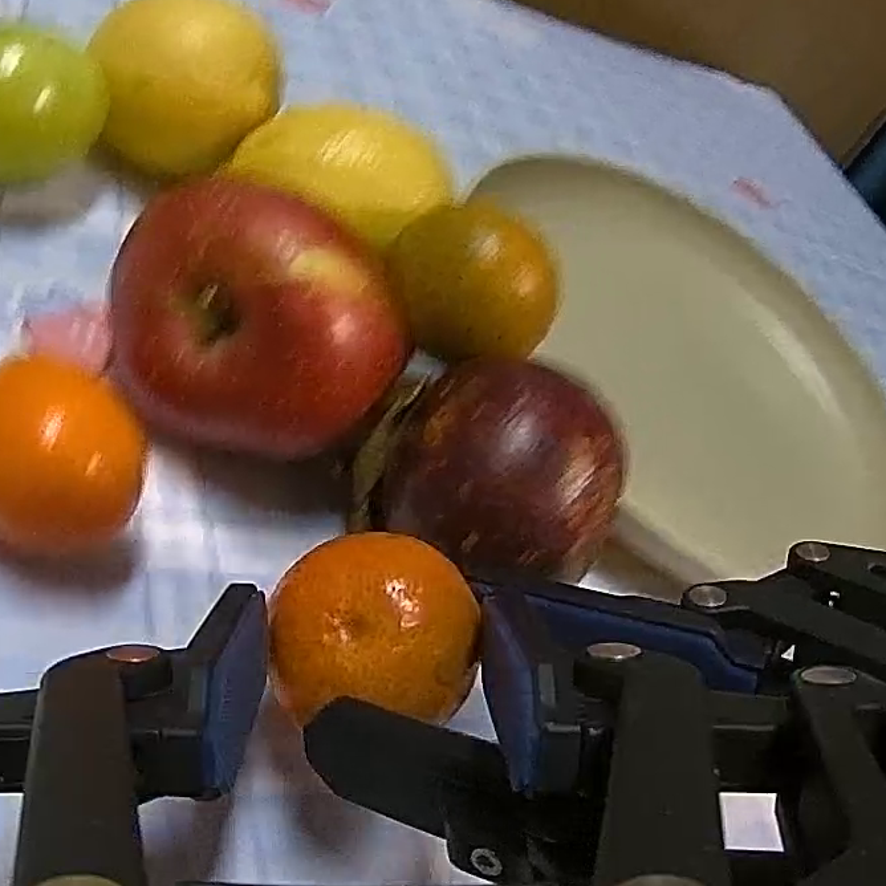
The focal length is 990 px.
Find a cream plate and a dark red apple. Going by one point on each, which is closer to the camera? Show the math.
Cream plate: pixel (732, 342), depth ≈ 37.5 cm
Dark red apple: pixel (503, 468), depth ≈ 20.3 cm
Depths: 20.3 < 37.5
Closer: dark red apple
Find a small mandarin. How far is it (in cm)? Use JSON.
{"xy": [377, 628], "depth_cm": 15.2}
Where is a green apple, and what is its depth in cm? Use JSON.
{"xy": [16, 104], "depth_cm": 23.5}
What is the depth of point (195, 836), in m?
0.168
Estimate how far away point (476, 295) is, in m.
0.237
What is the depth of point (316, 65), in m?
0.393
